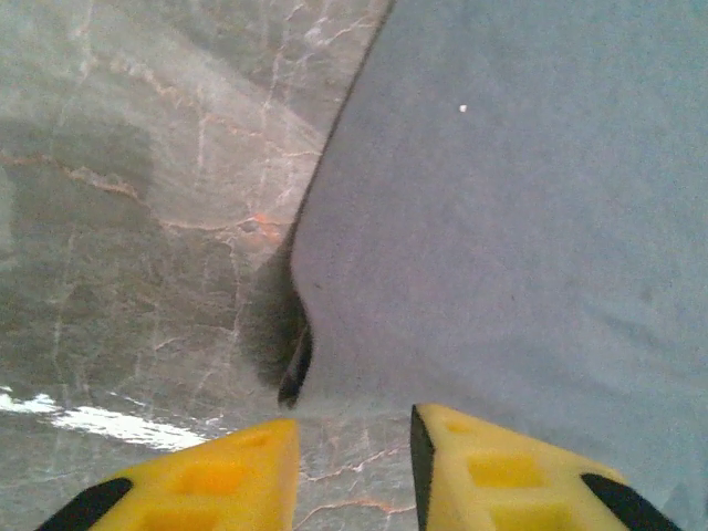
Operator: What's the distance from my viewpoint to the t-shirt @ x=509, y=199?
Robot: Close to 0.173 metres.
Operator: camera to pixel x=656, y=73 longer than camera to pixel x=635, y=399?
Robot: no
Operator: Find out if pixel x=447, y=345 is farther than 0.1 metres from the camera
Robot: yes
Operator: How far into the scene is pixel x=232, y=434, counting from the camera?
Robot: Approximately 0.080 metres.
Operator: the depth at pixel x=124, y=454?
Robot: Roughly 0.118 metres.
Operator: For the log: distance between pixel x=656, y=73 and the t-shirt @ x=509, y=199?
Robot: Roughly 0.113 metres.
